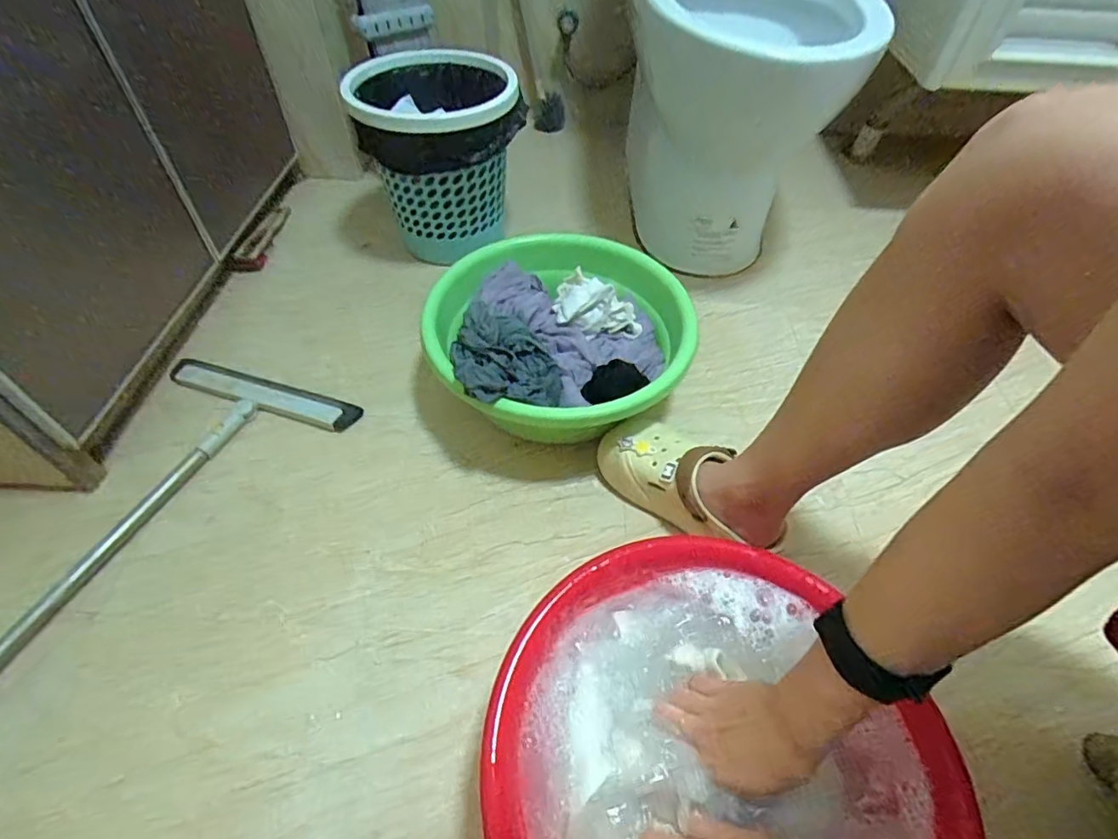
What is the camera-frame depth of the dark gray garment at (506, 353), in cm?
68.1
